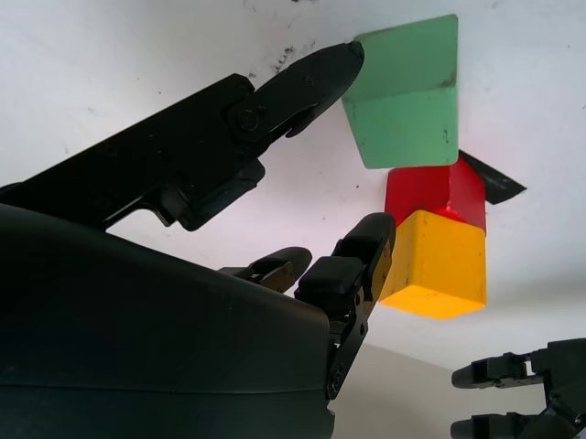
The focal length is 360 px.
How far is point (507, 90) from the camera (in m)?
0.18
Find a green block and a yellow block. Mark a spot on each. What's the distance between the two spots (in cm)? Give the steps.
Green block: at (401, 100), depth: about 14.3 cm
Yellow block: at (436, 279), depth: about 19.3 cm
Offset in the image plane: about 8.6 cm
Depth offset = 19.3 - 14.3 = 5.0 cm
Distance = sqrt(offset in the image plane^2 + depth offset^2) = sqrt(8.6^2 + 5.0^2) = 9.9 cm
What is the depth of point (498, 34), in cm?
15.9
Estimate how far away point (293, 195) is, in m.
0.32
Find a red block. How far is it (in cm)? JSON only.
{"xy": [446, 191], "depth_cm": 20.9}
